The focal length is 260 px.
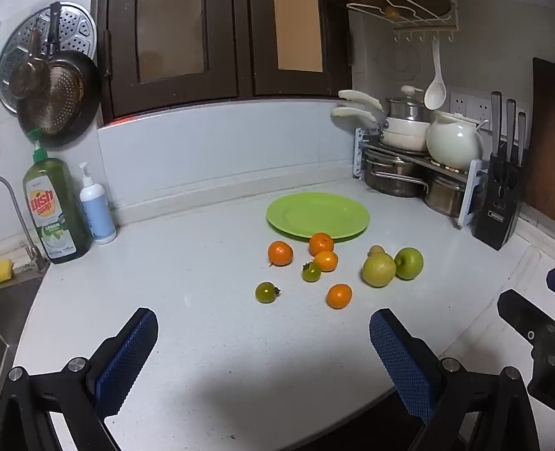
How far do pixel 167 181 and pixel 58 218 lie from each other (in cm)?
28.1

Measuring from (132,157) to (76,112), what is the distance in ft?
0.59

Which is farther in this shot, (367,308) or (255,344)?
(367,308)

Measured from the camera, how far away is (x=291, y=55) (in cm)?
64.8

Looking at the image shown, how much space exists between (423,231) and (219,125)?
53.1 cm

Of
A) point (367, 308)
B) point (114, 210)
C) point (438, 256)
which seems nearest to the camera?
point (367, 308)

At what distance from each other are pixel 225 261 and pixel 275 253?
0.297 feet

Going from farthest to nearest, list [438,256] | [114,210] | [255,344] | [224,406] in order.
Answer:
[114,210] → [438,256] → [255,344] → [224,406]

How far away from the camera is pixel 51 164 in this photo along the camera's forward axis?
34.9 cm

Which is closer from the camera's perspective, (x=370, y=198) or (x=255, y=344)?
(x=255, y=344)

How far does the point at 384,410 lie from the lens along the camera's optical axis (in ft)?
0.67

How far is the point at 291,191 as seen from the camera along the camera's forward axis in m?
0.71

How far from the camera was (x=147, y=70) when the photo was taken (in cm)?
50.7

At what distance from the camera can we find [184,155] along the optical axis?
1.891 feet

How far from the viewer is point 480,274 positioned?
0.36 m

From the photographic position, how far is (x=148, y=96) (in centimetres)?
52.8

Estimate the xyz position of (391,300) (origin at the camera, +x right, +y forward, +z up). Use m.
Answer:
(0.162, 0.329, -0.105)

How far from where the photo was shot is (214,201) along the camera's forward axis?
643 mm

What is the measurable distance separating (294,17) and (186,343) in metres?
0.85

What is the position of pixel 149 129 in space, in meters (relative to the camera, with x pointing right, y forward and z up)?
(-0.290, 0.511, 0.224)

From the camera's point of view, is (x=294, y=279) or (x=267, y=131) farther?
(x=267, y=131)

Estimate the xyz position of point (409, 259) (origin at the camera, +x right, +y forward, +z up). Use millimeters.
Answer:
(199, 348, -49)

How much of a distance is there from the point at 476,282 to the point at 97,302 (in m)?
0.64
